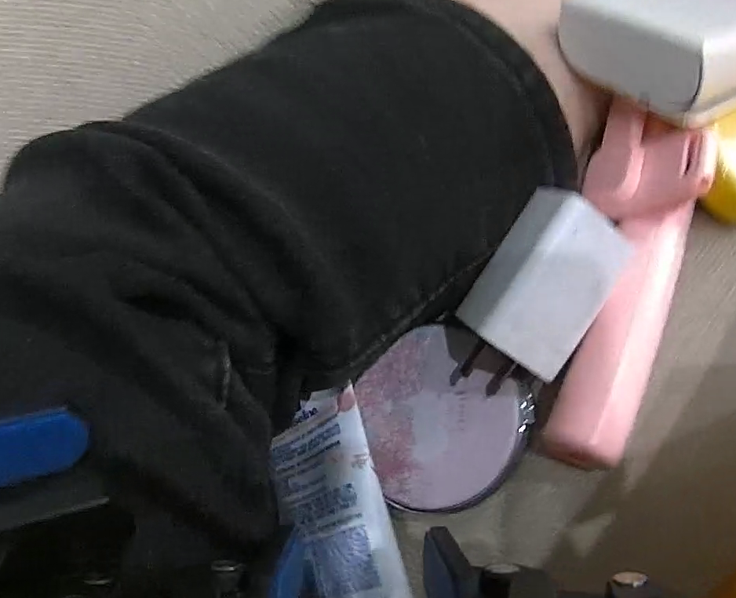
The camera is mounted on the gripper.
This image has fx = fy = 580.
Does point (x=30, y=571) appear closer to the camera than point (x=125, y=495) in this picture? yep
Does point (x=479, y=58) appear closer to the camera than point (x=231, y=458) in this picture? nope
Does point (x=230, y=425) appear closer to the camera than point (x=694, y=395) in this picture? yep
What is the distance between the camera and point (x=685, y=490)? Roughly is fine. 159 millimetres
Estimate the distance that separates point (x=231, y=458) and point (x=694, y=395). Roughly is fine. 147 millimetres
